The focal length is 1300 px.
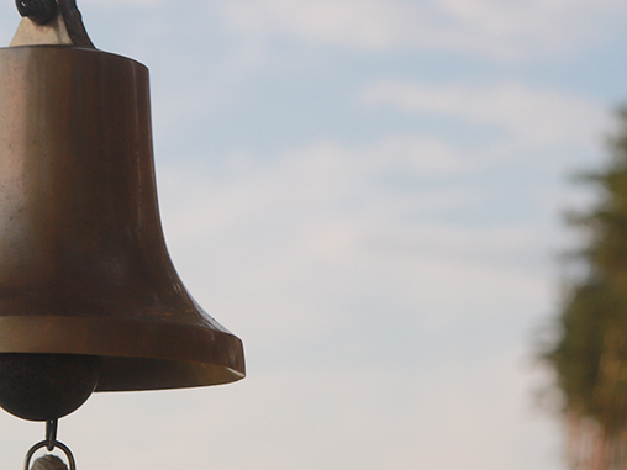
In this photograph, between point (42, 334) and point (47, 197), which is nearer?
point (42, 334)

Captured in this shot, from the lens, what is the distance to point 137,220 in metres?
1.61

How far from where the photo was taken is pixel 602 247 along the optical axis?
28.1m

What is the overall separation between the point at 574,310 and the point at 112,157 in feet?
108

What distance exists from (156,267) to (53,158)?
18 cm

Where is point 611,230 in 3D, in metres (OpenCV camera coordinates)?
(6.53, -0.11, 28.12)

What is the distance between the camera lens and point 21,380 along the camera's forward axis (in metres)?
1.34

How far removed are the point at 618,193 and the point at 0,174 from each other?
1001 inches

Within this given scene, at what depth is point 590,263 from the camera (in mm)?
31761

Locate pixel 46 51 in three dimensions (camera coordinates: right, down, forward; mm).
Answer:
(-313, -215, 1563)

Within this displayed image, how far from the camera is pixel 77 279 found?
1.46m

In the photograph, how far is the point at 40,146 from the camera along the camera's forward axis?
1569mm

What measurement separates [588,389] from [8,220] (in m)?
32.9

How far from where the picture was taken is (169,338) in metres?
1.38

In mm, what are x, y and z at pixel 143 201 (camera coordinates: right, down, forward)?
(-211, -41, 1642)

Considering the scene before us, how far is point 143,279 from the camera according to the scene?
1.53 m

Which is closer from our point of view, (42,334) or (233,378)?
(42,334)

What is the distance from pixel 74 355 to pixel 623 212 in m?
26.3

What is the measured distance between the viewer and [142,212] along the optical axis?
1.63 m

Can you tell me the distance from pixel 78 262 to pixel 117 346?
19cm
